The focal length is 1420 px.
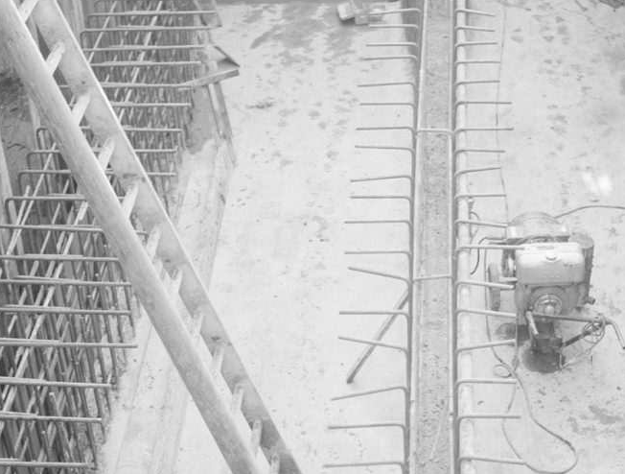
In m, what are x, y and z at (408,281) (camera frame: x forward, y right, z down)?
(8.88, 0.61, 0.28)

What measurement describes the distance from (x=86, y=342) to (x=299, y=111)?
4547mm

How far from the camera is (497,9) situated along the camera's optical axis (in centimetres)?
1637

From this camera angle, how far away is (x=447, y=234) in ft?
39.3

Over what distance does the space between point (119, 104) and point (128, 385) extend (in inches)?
92.2

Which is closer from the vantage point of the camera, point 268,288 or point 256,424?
point 256,424

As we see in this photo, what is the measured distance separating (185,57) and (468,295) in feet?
21.0

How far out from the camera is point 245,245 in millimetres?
12552

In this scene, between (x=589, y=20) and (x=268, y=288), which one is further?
(x=589, y=20)

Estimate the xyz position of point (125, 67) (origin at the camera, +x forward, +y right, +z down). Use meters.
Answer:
(12.82, -1.68, -1.52)

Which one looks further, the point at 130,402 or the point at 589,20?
the point at 589,20

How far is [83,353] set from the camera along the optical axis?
34.3 ft

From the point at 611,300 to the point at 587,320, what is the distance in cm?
92

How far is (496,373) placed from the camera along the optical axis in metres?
10.9

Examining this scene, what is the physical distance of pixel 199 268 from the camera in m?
12.0

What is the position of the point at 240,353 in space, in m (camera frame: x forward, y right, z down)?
(11.15, -0.57, 0.92)

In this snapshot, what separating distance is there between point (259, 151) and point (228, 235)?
1.46 meters

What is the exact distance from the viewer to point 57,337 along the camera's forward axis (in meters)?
9.85

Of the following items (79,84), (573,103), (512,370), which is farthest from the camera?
(573,103)

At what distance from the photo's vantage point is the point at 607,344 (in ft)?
36.3

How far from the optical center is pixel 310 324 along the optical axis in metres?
11.5

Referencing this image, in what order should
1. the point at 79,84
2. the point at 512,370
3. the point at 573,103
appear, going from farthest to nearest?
the point at 573,103
the point at 512,370
the point at 79,84

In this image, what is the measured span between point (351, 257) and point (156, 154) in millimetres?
1905
